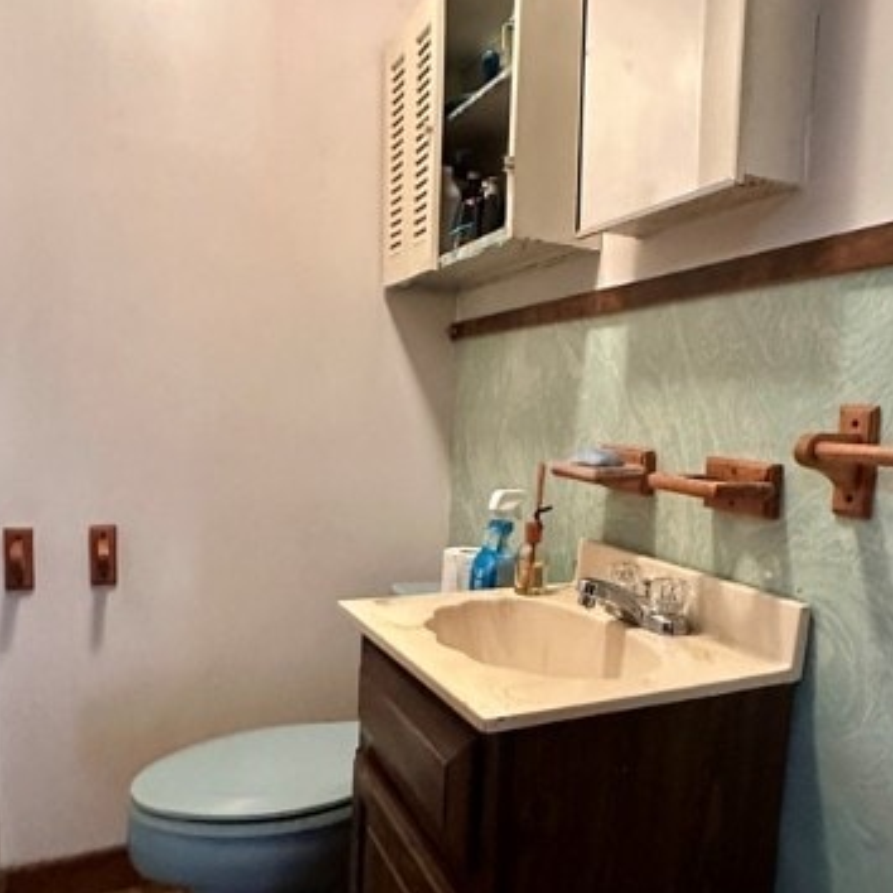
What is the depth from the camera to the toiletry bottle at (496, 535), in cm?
149.4
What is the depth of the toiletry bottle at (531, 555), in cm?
138.5
